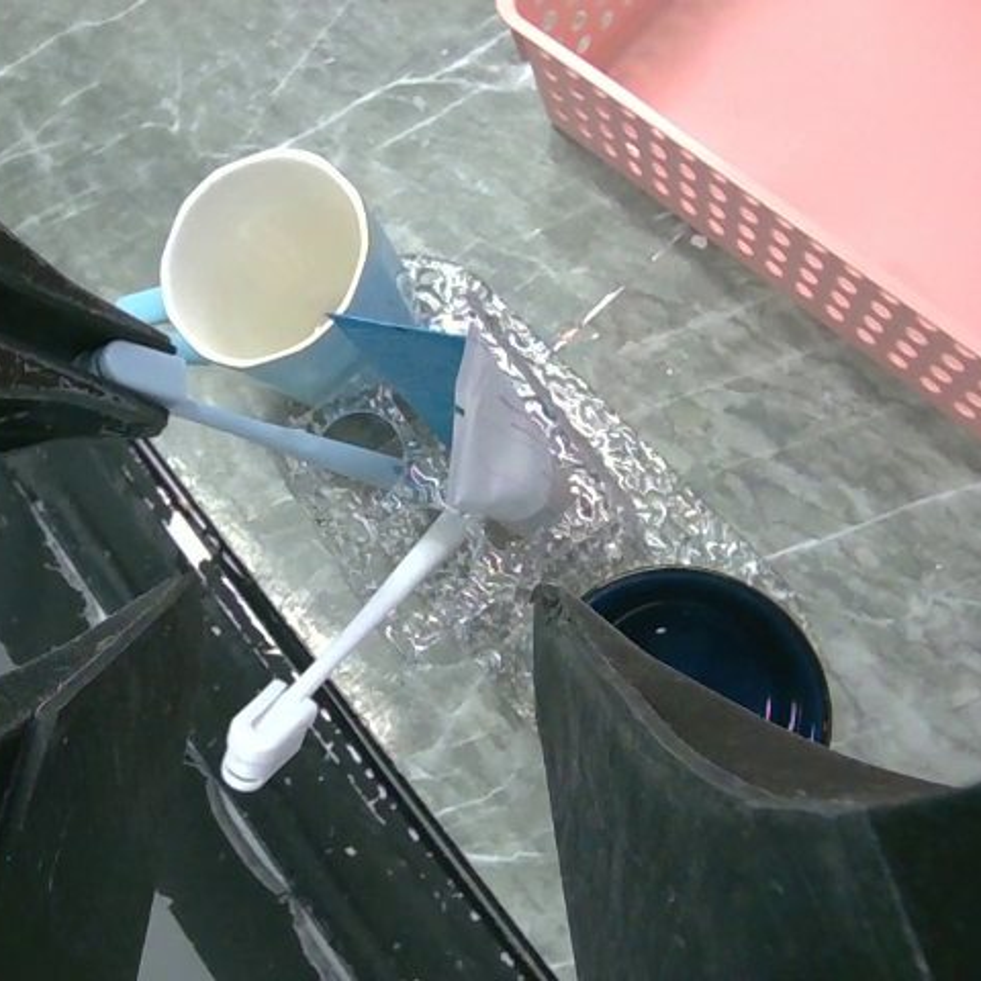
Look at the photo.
From the camera, how far is the dark blue mug?
A) 178 mm
B) 575 mm
C) 320 mm
D) 1034 mm
C) 320 mm
how far left-right is the dark blue mug relative to the hand
A) left by 116 mm
B) right by 116 mm
B) right by 116 mm
Tell me how far the end effector's fingertips are from the toothbrush at (142, 368).
A) 122 mm
B) 258 mm
C) 545 mm
A) 122 mm
